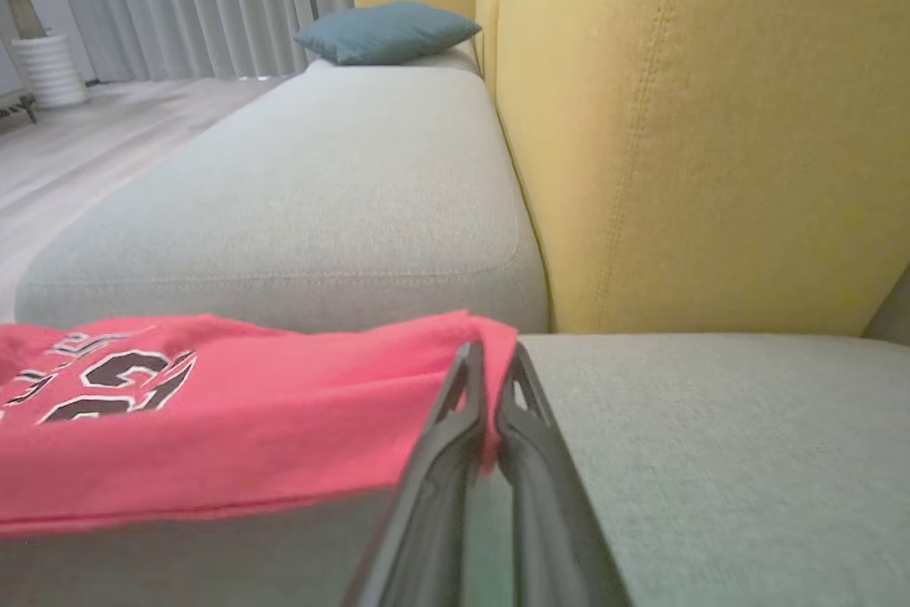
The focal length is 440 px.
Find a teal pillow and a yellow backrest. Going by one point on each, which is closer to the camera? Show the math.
Teal pillow: pixel (391, 33), depth ~ 129.1 cm
Yellow backrest: pixel (750, 105), depth ~ 28.6 cm
Compare the depths: 28.6 < 129.1
Closer to the camera: yellow backrest
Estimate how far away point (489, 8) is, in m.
1.333
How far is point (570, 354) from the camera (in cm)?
28.9
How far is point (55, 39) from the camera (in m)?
2.268
